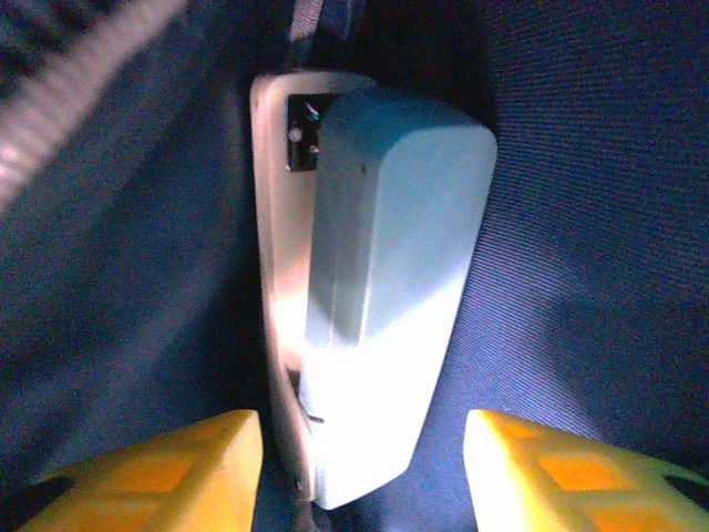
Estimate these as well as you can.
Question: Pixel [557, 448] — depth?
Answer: approx. 7 cm

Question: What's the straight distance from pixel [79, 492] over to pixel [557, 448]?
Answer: approx. 7 cm

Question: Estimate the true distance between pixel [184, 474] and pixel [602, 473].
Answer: approx. 6 cm

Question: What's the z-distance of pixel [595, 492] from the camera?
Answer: approx. 6 cm

